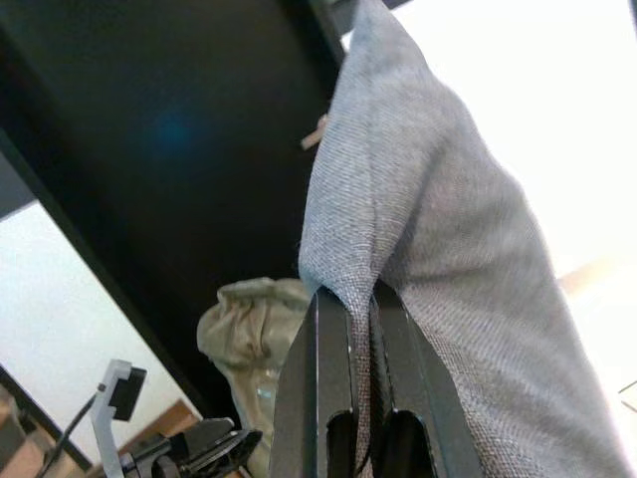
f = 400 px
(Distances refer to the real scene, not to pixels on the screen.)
need distance the spot at pixel (376,160) to the spot at pixel (357,100) around 25 mm
What margin of depth does the spot at pixel (357,100) have over the spot at pixel (378,335)? around 41 mm
In terms of distance to the camera, which is greater: the spot at pixel (413,44) or the spot at pixel (376,160)? the spot at pixel (413,44)
